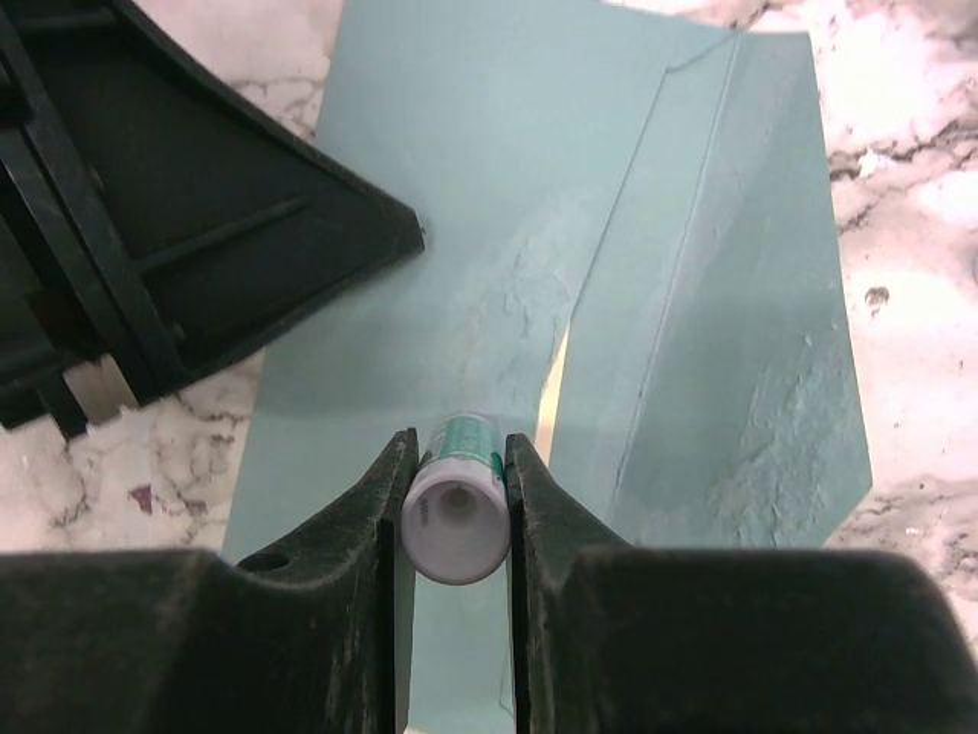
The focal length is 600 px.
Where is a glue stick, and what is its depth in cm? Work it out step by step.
Pixel: (456, 513)
Endpoints: (403, 503), (504, 496)
Size in pixels = √((504 − 403)² + (503 − 496)²) = 101 px
True size ≈ 1.8 cm
Distance from the camera = focal length × true size ÷ size in pixels = 600 × 1.8 ÷ 101 = 10.7 cm
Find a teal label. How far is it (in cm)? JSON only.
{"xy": [466, 436], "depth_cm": 13.5}
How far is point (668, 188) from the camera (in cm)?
17.0
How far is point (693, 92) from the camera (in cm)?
16.8
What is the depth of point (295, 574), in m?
0.068
